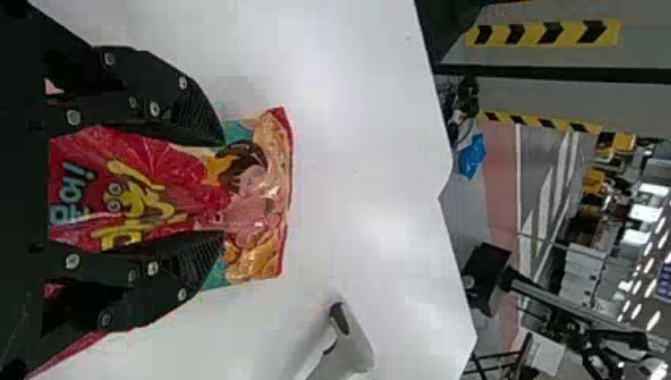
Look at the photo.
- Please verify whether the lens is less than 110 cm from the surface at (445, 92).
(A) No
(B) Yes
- (A)
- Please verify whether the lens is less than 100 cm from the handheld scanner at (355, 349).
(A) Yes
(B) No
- (A)
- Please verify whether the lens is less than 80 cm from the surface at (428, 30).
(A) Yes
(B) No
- (B)
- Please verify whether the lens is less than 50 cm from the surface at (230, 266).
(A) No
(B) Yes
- (B)
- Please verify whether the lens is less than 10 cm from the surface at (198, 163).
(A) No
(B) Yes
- (A)
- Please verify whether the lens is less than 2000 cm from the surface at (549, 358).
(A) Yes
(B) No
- (A)
